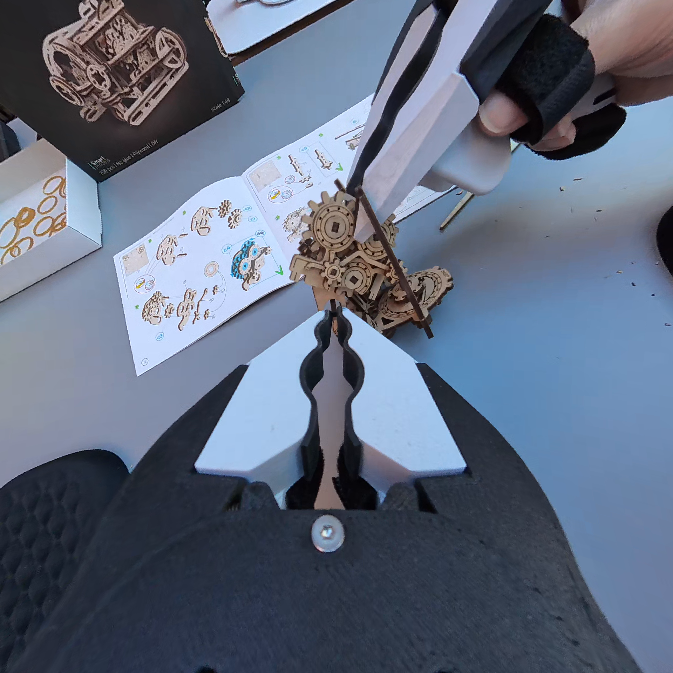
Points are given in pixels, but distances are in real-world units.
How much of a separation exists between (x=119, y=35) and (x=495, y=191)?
0.341 m

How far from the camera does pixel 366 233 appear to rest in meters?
0.129

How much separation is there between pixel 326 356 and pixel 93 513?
17.9cm

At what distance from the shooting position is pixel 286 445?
69mm

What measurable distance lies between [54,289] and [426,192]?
371 millimetres

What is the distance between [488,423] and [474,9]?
13.2cm

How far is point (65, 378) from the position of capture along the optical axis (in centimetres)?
24.7

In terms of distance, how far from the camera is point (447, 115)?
0.099 m

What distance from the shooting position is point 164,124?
308mm

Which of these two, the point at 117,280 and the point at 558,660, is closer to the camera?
the point at 558,660

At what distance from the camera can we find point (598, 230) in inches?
7.13

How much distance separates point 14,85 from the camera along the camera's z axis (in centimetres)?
24.3

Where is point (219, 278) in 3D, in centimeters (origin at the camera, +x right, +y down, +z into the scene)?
(-9.7, -4.8, 23.6)

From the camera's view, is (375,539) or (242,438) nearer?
(375,539)

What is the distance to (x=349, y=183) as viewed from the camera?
132 millimetres

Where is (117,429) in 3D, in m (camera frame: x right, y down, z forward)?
(-0.168, 0.072, 0.217)

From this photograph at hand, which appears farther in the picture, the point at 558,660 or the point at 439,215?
the point at 439,215
